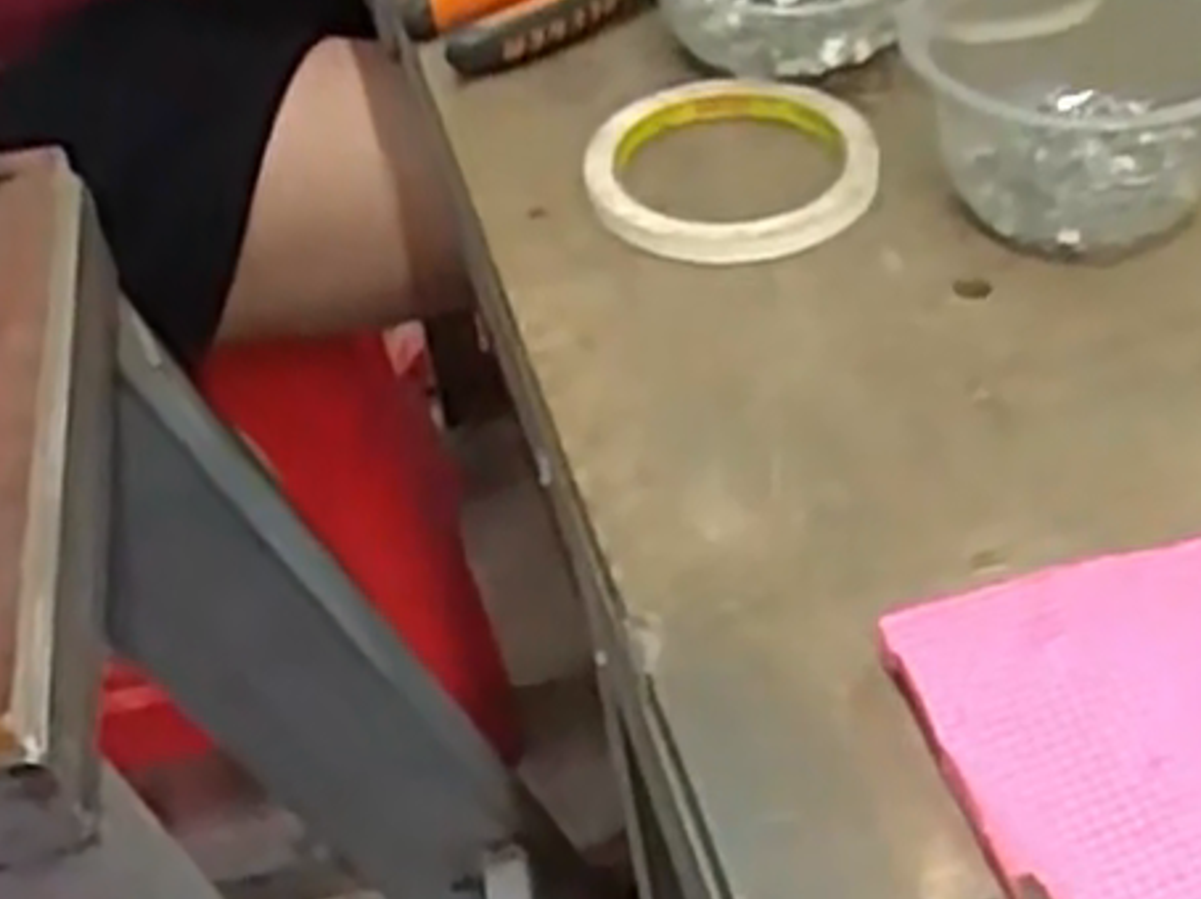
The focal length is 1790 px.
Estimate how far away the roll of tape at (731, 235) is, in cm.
61.0
